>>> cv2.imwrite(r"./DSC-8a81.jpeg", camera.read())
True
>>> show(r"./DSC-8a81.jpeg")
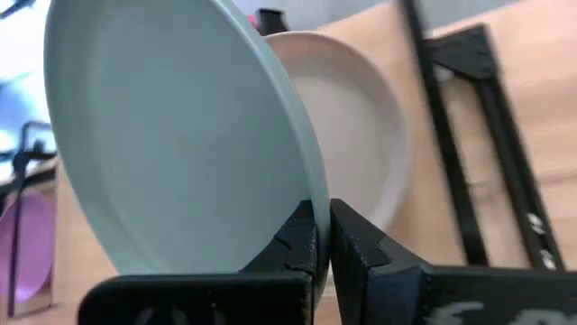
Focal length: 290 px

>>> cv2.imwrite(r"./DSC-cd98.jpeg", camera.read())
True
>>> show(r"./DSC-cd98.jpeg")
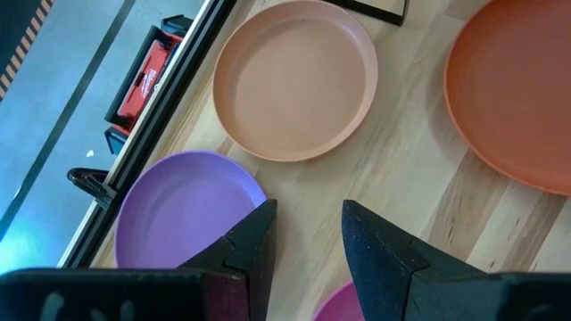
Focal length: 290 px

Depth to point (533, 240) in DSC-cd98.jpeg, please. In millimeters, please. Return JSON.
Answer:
{"result_mm": 255}
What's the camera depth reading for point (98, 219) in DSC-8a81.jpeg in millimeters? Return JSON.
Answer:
{"result_mm": 175}
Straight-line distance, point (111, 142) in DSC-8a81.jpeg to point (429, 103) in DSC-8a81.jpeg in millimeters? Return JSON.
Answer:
{"result_mm": 305}
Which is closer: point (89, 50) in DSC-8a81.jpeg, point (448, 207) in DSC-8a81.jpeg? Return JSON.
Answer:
{"result": "point (89, 50) in DSC-8a81.jpeg"}
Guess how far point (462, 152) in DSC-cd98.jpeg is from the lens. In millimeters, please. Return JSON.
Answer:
{"result_mm": 280}
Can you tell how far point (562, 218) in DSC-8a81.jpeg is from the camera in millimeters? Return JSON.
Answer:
{"result_mm": 271}
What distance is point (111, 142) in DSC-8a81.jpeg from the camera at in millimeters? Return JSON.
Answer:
{"result_mm": 169}
